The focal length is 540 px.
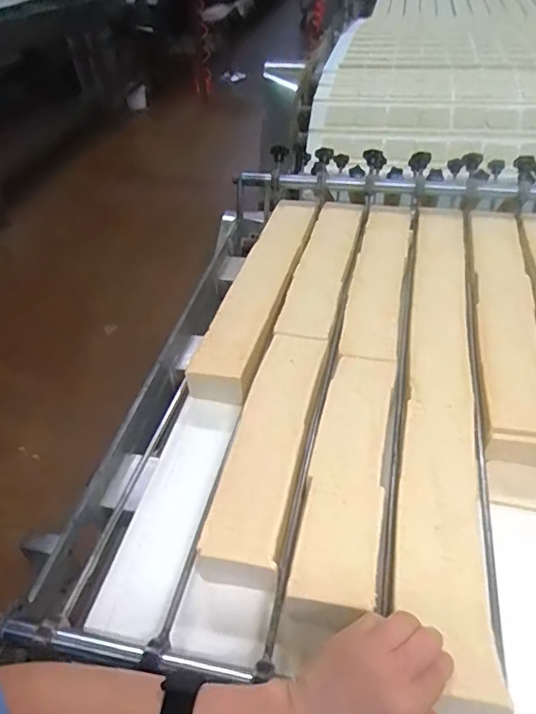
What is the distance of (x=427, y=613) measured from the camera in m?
0.452

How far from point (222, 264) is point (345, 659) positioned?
759 mm

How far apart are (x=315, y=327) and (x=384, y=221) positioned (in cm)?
33.6

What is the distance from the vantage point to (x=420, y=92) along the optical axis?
1.470 metres

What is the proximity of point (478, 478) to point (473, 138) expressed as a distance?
1131 mm

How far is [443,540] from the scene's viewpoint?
1.670 feet

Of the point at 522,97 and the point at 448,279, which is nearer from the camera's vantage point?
the point at 448,279

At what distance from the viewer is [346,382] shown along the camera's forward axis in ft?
2.217

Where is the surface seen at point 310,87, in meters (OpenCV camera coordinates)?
(0.130, -0.827, 1.645)

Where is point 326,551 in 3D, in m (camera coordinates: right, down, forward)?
(0.055, 0.184, 0.506)

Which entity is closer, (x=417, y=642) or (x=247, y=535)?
(x=417, y=642)

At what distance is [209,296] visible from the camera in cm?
91.2

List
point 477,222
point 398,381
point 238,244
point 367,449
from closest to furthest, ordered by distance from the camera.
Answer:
point 367,449, point 398,381, point 477,222, point 238,244

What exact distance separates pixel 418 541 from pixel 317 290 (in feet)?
1.391

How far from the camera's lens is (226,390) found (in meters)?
0.706

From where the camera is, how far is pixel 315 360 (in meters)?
0.709

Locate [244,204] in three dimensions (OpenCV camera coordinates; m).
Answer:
(-0.046, -0.297, 1.050)

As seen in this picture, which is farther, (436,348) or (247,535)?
(436,348)

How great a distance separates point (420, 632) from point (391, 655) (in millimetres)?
30

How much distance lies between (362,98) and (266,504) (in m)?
1.310

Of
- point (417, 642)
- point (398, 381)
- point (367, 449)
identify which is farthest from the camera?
point (398, 381)

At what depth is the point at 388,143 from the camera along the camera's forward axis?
1.402 m

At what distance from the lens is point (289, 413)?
631 mm
